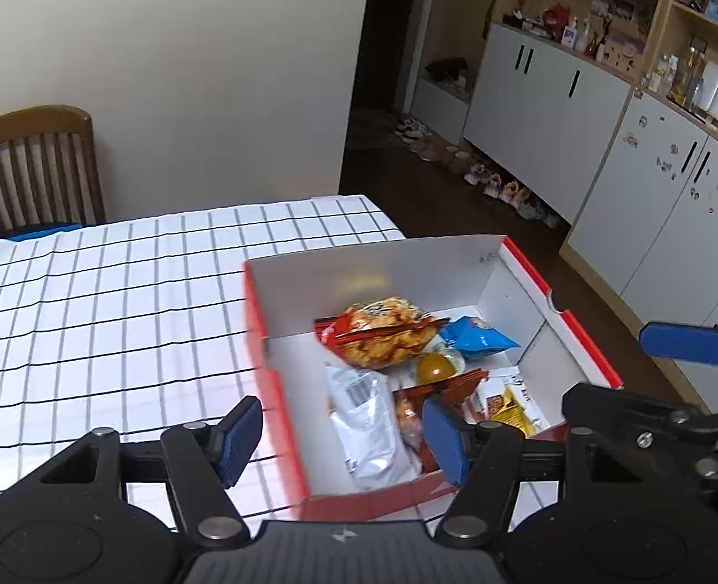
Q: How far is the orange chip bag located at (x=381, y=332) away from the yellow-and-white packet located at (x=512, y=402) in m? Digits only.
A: 0.132
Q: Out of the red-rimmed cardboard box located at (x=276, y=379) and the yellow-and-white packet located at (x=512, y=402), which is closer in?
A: red-rimmed cardboard box
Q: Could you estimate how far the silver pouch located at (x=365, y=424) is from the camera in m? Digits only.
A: 0.344
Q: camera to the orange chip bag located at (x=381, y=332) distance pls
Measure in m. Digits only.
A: 0.358
